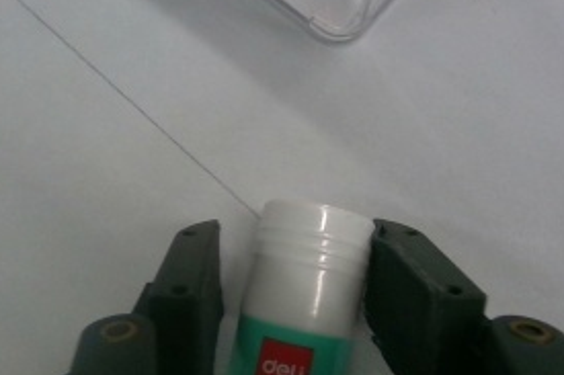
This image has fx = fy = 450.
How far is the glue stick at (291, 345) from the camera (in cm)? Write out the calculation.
Real size ~ 2.3 cm
Opposite edges: (236, 334), (346, 357)
Size in the image = sqrt((346 - 236)**2 + (357 - 334)**2) = 112 px
Depth = focal length * real size / size in the image = 450 * 2.3 / 112 = 9.2 cm
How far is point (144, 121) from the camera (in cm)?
12.2
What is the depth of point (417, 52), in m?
0.12
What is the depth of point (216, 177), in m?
0.12
